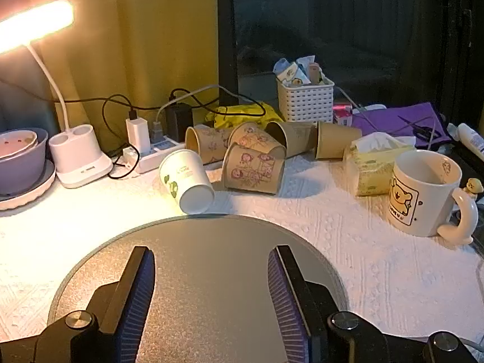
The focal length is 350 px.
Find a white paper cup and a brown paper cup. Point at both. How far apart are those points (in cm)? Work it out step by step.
White paper cup: pixel (182, 175), depth ≈ 48.4 cm
Brown paper cup: pixel (248, 170), depth ≈ 49.9 cm
Gap in the image plane ≈ 9.4 cm
Depth gap = 49.9 - 48.4 = 1.5 cm
Distance = sqrt(gap in the image plane^2 + depth gap^2) = sqrt(9.4^2 + 1.5^2) = 9.5 cm
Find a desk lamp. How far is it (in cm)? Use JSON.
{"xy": [79, 160], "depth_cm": 60.8}
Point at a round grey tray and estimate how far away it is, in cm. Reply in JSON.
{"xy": [210, 350], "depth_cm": 28.2}
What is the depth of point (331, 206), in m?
0.472
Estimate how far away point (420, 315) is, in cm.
28.1
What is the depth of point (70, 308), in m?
0.330
